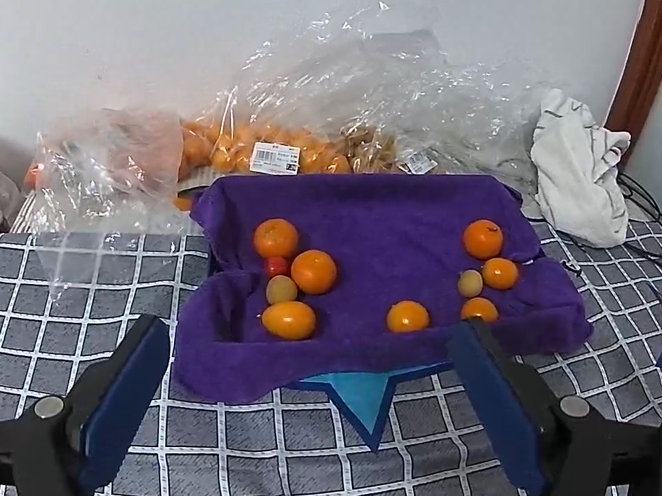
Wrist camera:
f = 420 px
Not the length, the width: how wide is the orange @ x=312, y=270? Roughly is fine. Reply in plain English. Close to 39 millimeters.
So how far away from us is the white cloth in this picture? Roughly is fine. Reply in plain English. Somewhere near 448 millimeters.
Tell me how far into the scene the purple towel sits, measured from the camera. Roughly is fine. Reply in plain English. Roughly 441 millimeters.
